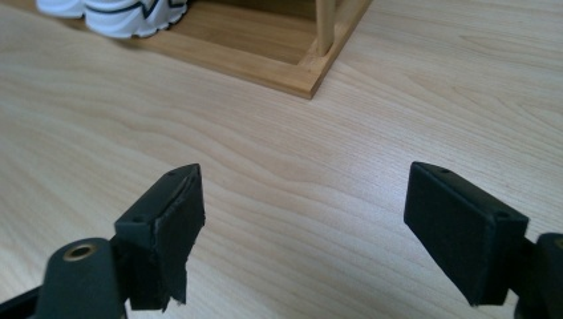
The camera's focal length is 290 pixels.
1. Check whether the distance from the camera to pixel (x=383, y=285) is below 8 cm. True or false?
False.
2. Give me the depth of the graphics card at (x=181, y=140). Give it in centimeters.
I don't see any graphics card in this image.
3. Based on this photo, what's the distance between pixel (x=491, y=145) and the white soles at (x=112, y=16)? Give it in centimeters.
The estimated distance from the white soles at (x=112, y=16) to pixel (x=491, y=145) is 30.8 cm.
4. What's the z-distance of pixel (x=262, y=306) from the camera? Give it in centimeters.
Pixel (x=262, y=306) appears at a camera distance of 15.0 cm.
